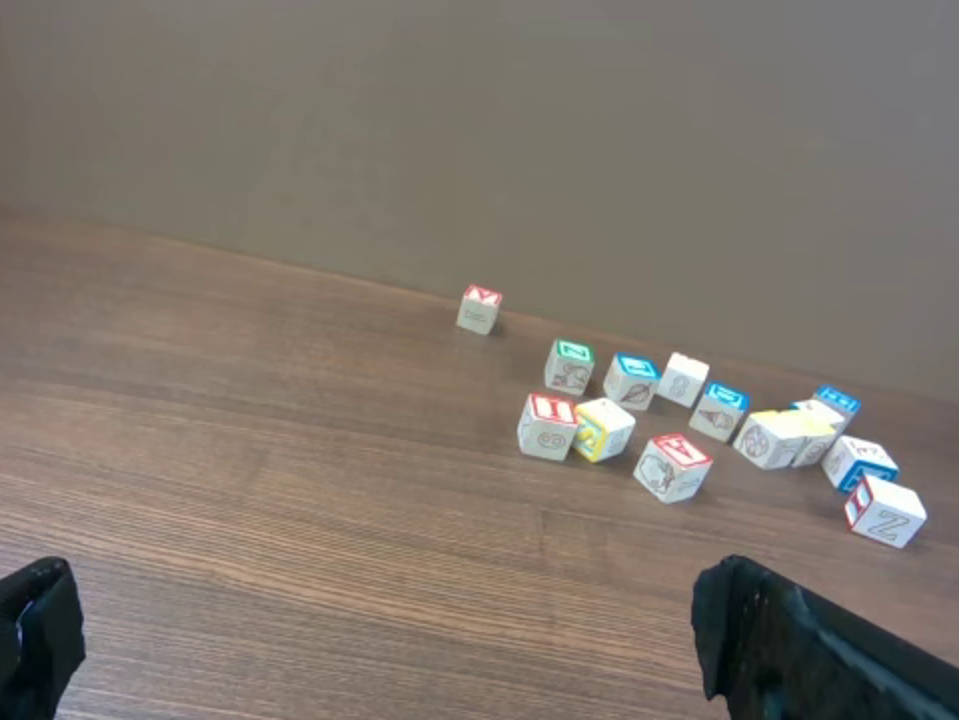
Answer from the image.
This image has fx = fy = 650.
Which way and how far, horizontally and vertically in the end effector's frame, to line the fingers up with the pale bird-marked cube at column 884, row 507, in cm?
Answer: 30.9 right, 19.1 down
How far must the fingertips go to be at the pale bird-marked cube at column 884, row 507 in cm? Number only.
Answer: 44.5
